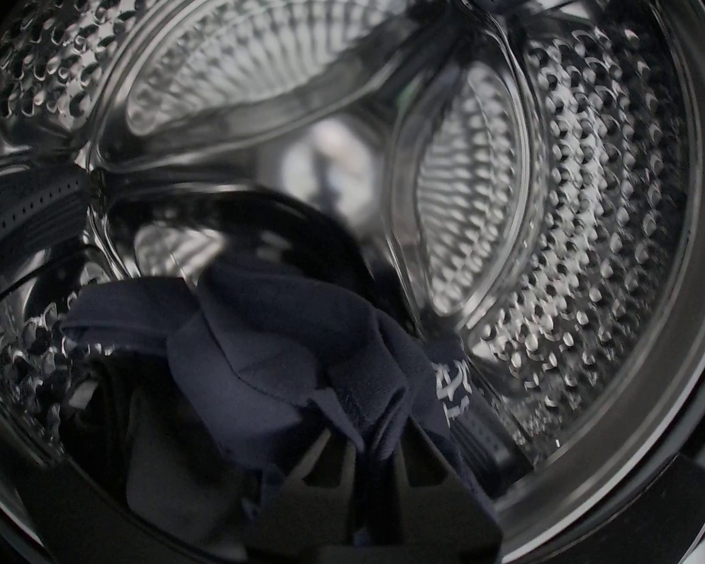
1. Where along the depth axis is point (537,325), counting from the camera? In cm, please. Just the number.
19.6
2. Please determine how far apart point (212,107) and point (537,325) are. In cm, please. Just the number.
37.1
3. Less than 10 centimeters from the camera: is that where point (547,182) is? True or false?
false
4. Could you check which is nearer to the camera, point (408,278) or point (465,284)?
point (408,278)
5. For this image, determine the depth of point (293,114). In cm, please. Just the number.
13.5
